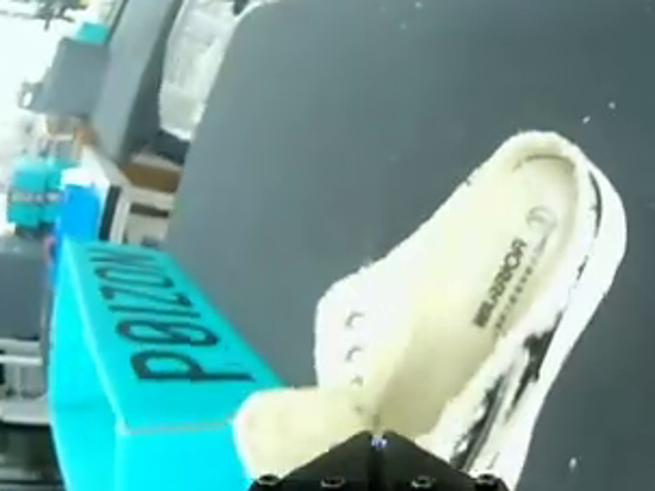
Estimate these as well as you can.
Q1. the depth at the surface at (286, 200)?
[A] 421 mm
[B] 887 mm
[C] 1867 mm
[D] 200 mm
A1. A

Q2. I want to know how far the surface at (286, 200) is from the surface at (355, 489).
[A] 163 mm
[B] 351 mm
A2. B

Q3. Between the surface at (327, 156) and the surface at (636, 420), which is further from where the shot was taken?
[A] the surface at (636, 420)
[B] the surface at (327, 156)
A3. B

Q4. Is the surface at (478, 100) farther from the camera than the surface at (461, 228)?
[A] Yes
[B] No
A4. A

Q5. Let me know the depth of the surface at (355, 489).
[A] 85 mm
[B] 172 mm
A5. A

